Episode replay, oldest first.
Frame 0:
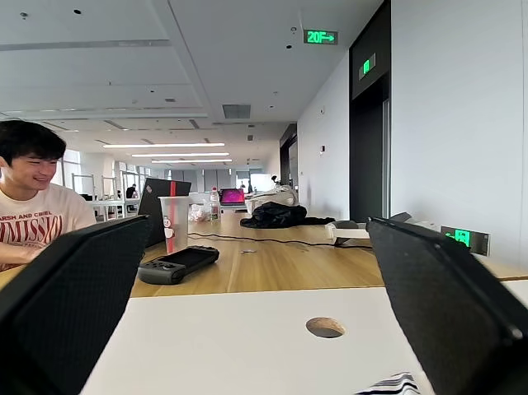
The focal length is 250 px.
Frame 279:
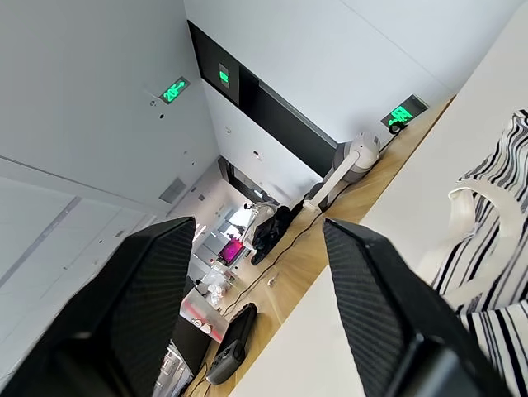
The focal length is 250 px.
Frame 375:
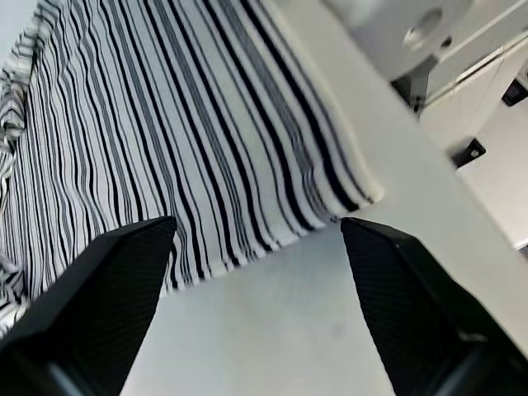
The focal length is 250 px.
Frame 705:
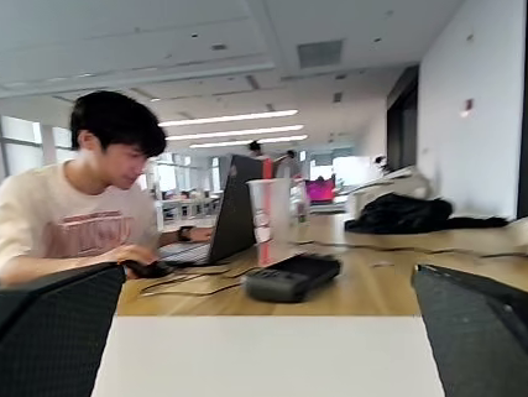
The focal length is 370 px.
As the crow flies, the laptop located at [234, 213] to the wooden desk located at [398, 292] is 0.389 m.
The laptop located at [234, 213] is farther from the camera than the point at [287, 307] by 0.307 m.
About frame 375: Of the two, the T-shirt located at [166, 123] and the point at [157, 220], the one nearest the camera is the point at [157, 220].
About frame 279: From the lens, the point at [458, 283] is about 0.198 m away.
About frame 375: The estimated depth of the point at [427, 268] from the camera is 0.059 m.
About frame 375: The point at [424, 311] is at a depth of 0.055 m.
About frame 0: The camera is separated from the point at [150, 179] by 0.724 m.
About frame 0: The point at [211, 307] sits 0.392 m from the camera.
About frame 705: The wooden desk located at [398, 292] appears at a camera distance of 0.517 m.
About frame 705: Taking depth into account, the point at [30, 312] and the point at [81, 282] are 0.016 m apart.
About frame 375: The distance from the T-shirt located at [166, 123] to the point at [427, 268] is 0.168 m.
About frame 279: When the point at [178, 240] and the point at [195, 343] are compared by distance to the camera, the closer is the point at [178, 240].
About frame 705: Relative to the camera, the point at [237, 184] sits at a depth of 0.770 m.
